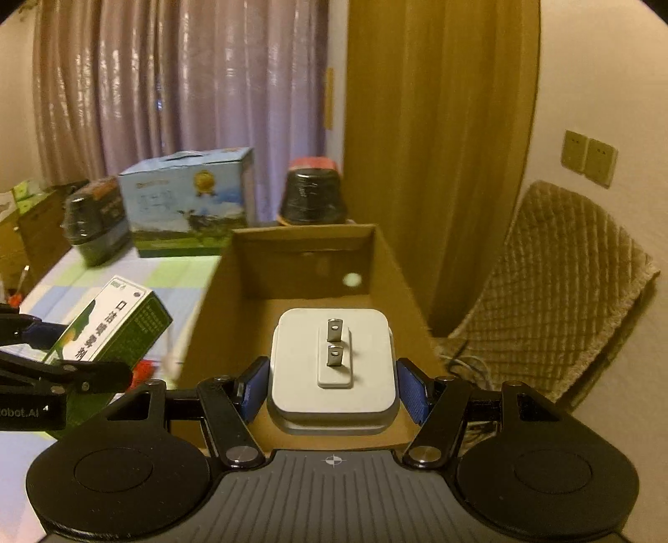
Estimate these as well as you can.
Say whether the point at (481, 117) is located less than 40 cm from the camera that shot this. Nope.
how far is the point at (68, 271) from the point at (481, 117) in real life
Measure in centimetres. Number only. 108
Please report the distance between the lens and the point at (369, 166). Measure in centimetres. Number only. 69
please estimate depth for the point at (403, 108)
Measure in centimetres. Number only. 61
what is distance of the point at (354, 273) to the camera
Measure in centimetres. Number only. 49
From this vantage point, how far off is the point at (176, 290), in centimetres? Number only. 52
